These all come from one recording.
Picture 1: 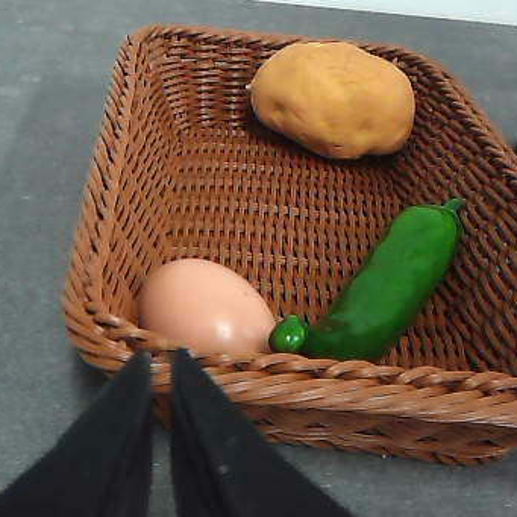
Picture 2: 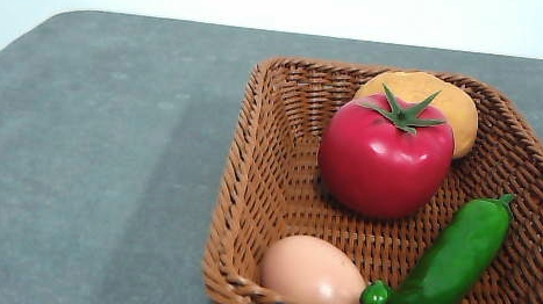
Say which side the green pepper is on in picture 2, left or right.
right
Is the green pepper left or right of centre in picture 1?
right
